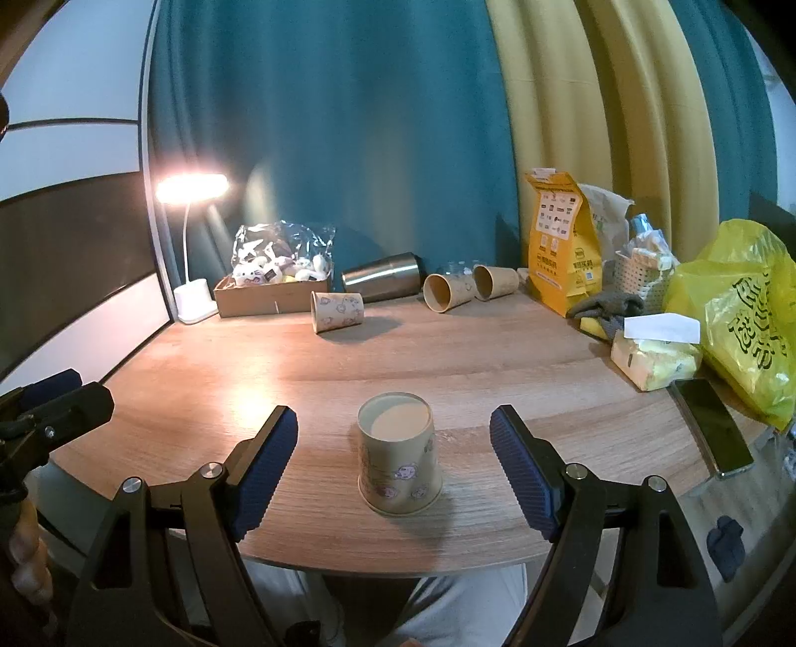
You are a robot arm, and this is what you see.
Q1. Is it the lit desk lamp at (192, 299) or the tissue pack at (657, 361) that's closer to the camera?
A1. tissue pack

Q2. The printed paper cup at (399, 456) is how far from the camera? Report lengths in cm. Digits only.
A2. 18.8

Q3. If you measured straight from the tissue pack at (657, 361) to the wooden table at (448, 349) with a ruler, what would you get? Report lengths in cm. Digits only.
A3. 29.4

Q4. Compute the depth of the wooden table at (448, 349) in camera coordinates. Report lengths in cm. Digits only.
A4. 43.6

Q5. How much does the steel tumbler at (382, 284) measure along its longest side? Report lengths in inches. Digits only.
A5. 6.5

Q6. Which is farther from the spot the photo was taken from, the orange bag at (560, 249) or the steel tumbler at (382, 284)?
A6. steel tumbler

